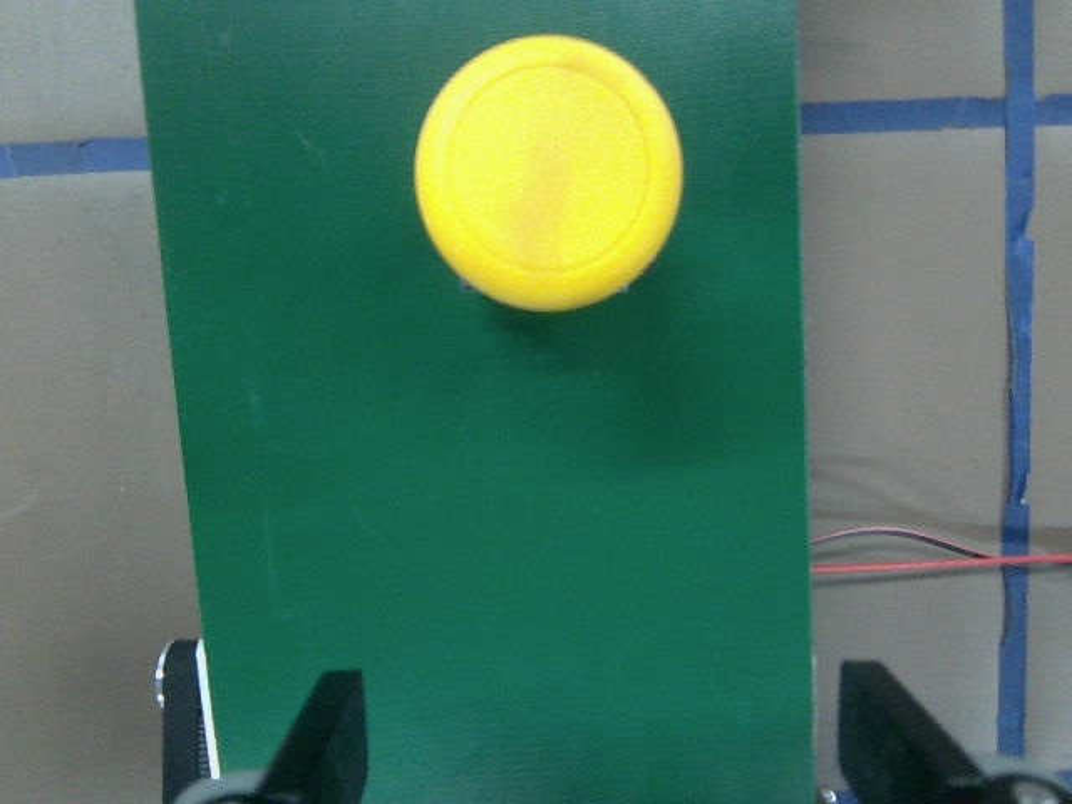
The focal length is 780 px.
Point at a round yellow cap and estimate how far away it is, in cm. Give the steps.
Location: (548, 159)
Edge pixels: (548, 36), (548, 310)
Apparent size = 310 - 36 = 274 px
Real size ~ 4.6 cm
Distance = focal length * real size / apparent size = 780 * 4.6 / 274 = 13.1 cm
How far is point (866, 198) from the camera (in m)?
0.25
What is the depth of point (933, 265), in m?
0.26
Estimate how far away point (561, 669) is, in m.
0.19
